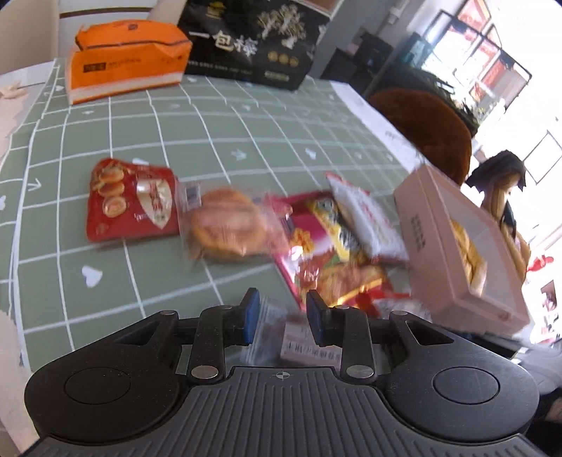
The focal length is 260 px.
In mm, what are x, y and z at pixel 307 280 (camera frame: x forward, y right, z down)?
(190, 19, 35)

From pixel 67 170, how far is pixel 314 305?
21.2 cm

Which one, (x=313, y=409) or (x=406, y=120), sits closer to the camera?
(x=313, y=409)

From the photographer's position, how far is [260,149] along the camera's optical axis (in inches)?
10.65

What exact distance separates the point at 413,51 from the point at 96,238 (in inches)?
96.85

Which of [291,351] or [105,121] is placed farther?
[105,121]

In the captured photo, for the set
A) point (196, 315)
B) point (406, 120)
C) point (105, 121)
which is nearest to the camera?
point (196, 315)

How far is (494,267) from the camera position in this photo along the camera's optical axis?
0.309 metres

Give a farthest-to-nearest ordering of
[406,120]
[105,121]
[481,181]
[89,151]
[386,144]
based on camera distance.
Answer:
[481,181] > [406,120] > [386,144] > [105,121] > [89,151]

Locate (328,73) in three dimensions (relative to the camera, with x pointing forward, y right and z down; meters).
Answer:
(1.977, 0.410, -1.387)

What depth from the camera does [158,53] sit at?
8.97 inches

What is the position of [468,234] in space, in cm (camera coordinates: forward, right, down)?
(36.3, 31.7, 0.3)

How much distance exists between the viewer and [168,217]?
0.167 meters

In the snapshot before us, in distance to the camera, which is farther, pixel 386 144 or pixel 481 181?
pixel 481 181

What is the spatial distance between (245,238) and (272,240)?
21mm

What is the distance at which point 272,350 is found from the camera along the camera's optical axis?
0.493 feet

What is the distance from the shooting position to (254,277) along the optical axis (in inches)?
7.10

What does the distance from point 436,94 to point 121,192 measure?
2.187 m

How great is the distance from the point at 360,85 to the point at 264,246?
220.2 centimetres

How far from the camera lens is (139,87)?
251 millimetres

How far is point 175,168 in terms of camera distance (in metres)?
0.207

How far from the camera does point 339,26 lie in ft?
7.146

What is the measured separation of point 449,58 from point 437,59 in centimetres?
47.6
